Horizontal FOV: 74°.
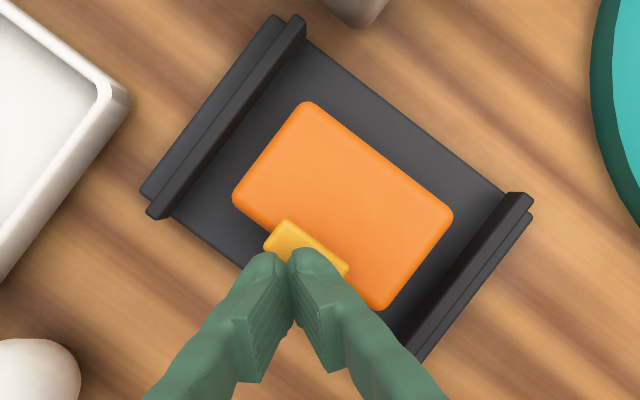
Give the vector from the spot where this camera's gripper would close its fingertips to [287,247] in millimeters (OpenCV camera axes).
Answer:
(-2, -13, 14)

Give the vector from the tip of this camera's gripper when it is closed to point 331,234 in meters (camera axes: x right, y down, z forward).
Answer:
(0.017, -0.019, 0.018)

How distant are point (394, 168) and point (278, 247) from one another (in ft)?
0.207

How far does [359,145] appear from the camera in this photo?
0.191m

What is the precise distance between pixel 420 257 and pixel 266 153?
8.4 centimetres

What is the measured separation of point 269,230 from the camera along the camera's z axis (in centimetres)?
19.3

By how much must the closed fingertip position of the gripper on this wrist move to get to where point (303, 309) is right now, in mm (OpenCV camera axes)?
(6, 5, -22)

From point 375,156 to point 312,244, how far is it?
4.9 centimetres

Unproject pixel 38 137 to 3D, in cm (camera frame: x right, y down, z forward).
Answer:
(-15.1, -3.4, 22.8)

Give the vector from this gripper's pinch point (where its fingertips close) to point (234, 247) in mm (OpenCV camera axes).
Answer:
(-34, -9, 53)

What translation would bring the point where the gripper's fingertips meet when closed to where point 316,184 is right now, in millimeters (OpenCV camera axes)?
(11, -41, 17)

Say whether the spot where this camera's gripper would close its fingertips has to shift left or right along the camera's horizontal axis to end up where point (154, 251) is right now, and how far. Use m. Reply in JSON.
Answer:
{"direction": "left", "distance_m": 0.081}

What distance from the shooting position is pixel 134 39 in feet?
0.765

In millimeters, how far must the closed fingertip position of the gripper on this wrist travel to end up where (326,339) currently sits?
43

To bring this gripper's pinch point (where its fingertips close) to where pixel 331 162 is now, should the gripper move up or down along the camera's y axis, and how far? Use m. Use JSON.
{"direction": "up", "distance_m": 0.051}

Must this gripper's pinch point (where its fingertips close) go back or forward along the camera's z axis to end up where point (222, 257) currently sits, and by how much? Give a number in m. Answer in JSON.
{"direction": "forward", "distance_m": 0.065}

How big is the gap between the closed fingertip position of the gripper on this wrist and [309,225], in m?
0.030

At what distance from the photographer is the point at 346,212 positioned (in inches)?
7.52

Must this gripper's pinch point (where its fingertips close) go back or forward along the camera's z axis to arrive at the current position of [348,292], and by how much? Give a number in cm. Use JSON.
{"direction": "back", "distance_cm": 3.4}

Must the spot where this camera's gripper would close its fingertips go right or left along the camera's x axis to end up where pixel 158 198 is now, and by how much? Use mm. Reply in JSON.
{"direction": "left", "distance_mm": 65}
